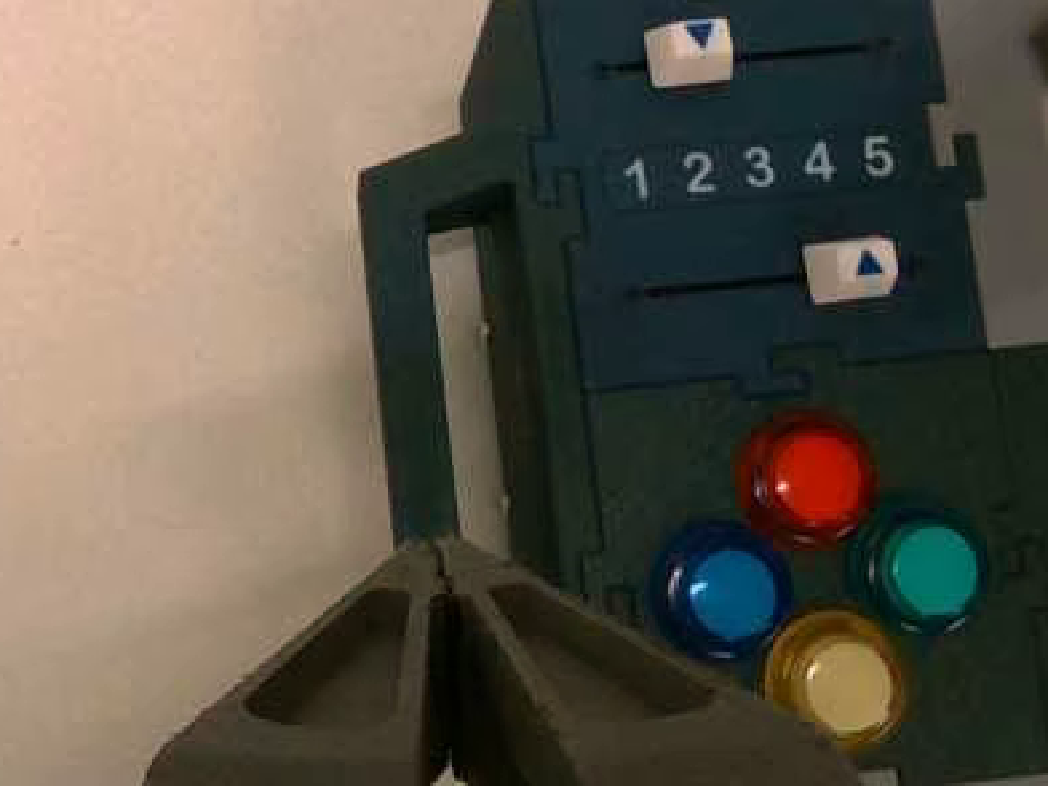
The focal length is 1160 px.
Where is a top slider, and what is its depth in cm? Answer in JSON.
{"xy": [691, 52], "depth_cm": 26.9}
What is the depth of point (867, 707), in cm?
26.0
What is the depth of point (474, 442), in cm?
32.9
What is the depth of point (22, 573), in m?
0.353
